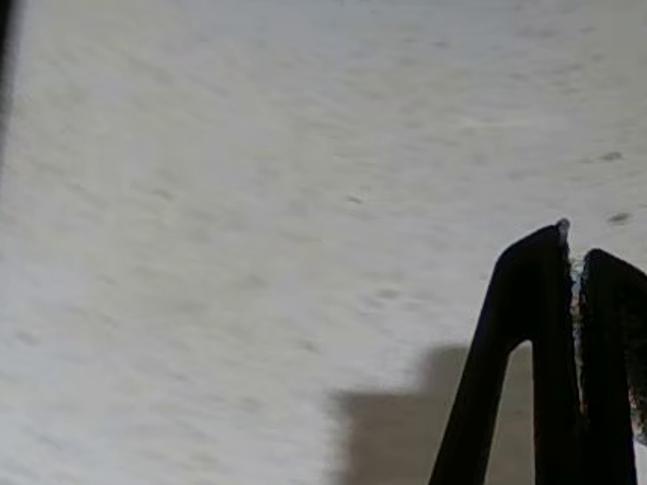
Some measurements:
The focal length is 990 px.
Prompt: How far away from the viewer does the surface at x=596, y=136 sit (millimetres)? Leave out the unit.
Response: 302

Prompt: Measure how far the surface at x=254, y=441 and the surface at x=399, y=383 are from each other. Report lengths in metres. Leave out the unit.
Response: 0.043

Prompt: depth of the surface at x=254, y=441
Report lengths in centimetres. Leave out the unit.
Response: 27.4

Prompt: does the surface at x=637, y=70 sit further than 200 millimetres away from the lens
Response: Yep

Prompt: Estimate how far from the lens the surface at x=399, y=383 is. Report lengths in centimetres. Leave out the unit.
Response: 27.5

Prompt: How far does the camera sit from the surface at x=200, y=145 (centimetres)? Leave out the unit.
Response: 32.1

